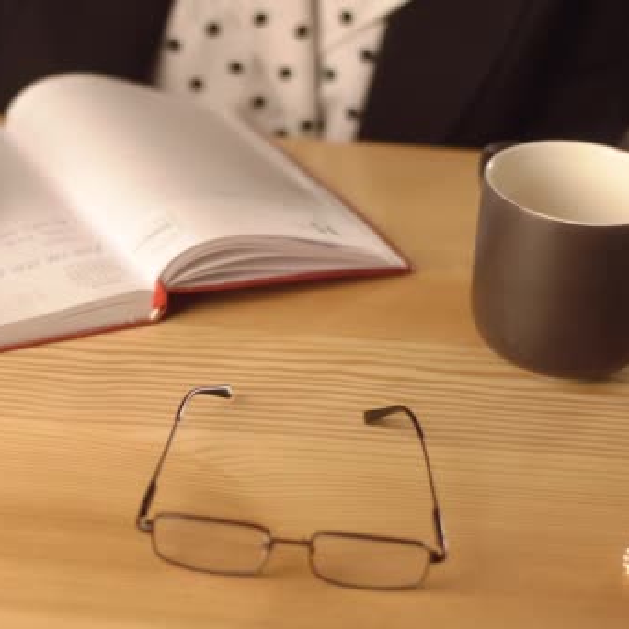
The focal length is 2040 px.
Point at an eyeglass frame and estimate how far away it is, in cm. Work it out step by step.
Pixel: (313, 536)
Endpoints: (148, 488), (442, 521)
Size in pixels = sqrt((442 - 148)^2 + (521 - 488)^2) = 296 px
Physical size ≈ 12.7 cm
Distance from the camera = focal length * physical size / size in pixels = 2040 * 12.7 / 296 = 87.5 cm
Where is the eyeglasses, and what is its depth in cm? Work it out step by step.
Pixel: (258, 539)
Endpoints: (137, 517), (446, 550)
Size in pixels = sqrt((446 - 137)^2 + (550 - 517)^2) = 311 px
Physical size ≈ 13.2 cm
Distance from the camera = focal length * physical size / size in pixels = 2040 * 13.2 / 311 = 86.6 cm
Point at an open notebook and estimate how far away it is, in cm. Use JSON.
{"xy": [87, 223], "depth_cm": 105.7}
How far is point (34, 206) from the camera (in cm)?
106.9
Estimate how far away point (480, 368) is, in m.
0.985
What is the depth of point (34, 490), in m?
0.893
